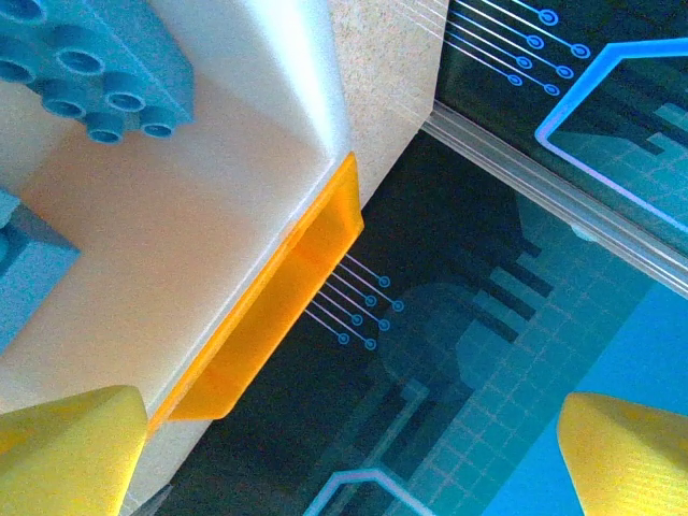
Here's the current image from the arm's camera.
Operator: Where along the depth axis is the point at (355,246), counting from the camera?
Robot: 26.5 inches.
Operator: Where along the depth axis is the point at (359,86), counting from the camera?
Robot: 12.9 inches.
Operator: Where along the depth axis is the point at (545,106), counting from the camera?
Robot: 18.8 inches.
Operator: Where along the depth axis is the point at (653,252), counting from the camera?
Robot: 23.3 inches.
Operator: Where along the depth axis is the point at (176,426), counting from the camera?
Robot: 19.0 inches.
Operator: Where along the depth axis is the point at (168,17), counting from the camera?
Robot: 4.1 inches.
